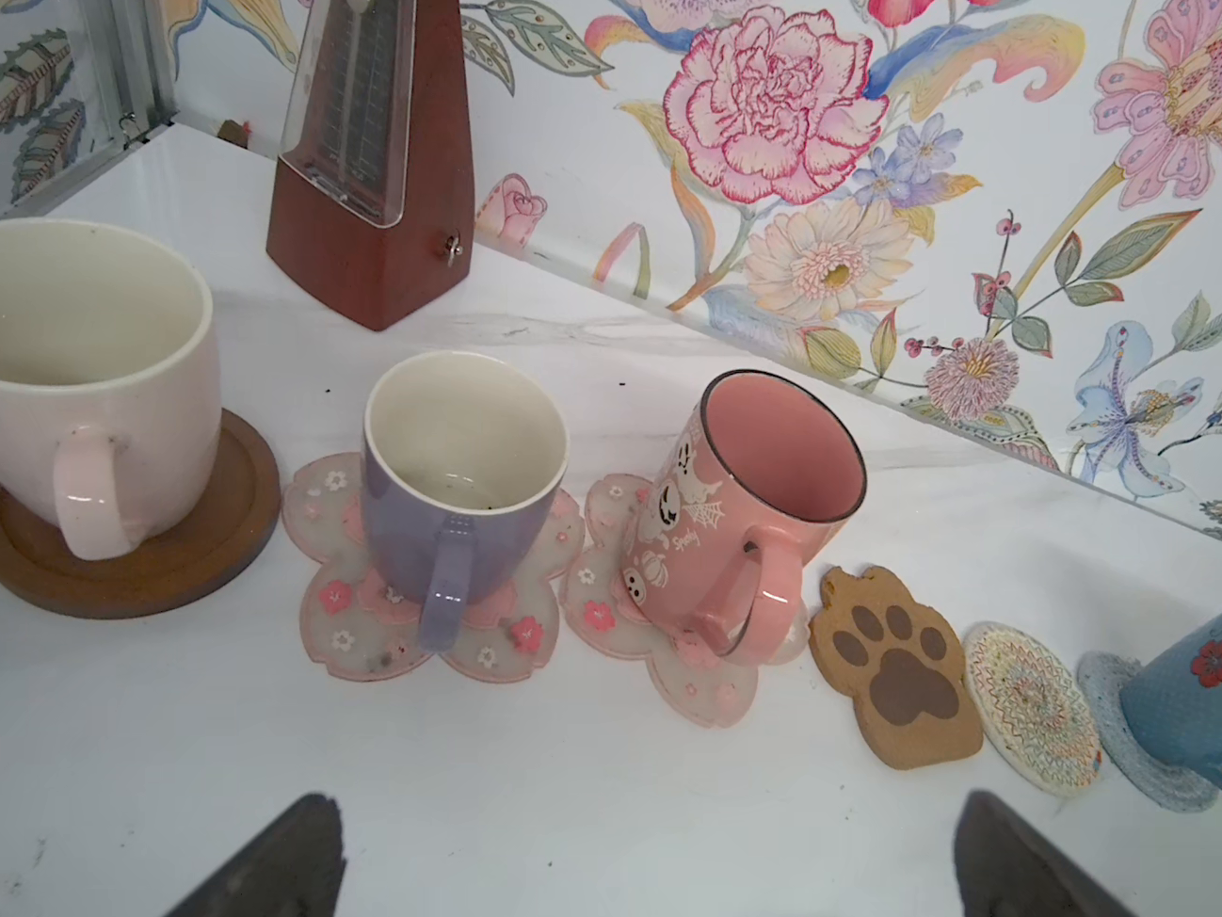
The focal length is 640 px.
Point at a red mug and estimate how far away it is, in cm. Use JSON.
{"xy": [711, 528], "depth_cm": 28.7}
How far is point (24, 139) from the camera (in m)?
0.42
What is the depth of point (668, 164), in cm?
50.2
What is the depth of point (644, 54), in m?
0.45
